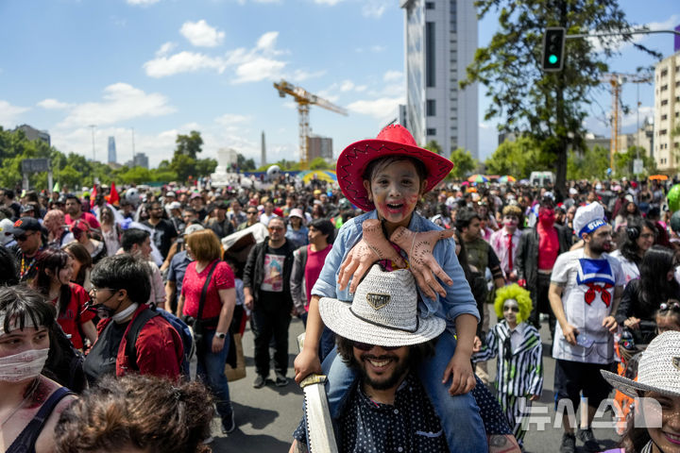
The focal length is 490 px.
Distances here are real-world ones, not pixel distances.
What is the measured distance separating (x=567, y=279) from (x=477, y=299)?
0.80 metres

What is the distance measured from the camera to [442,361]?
5.98ft

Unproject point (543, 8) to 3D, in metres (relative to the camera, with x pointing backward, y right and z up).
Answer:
(-20.48, 8.57, 9.21)

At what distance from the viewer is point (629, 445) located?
1.83m

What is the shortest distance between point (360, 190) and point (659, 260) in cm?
310

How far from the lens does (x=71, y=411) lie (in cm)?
138

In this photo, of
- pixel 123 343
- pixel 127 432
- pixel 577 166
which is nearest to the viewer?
pixel 127 432

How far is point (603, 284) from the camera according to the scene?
422cm

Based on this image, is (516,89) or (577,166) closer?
(516,89)

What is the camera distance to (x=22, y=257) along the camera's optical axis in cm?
479

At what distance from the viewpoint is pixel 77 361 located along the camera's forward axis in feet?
9.46

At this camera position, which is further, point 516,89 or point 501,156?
point 501,156

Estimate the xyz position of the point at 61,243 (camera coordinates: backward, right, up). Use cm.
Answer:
(-680, -389, -24)

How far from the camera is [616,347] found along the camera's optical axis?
4.14 m

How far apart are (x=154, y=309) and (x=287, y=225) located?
19.6 ft

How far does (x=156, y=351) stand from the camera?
2.94 m

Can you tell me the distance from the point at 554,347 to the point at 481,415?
9.57 ft

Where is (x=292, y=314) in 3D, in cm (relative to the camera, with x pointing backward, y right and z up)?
(-680, -67, -124)

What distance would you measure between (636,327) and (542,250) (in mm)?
3175

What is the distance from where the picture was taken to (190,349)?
334cm

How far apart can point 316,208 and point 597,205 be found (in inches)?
246

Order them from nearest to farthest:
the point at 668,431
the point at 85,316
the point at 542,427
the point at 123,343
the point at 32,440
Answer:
the point at 668,431 → the point at 32,440 → the point at 123,343 → the point at 85,316 → the point at 542,427

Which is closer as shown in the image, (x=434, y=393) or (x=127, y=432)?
(x=127, y=432)
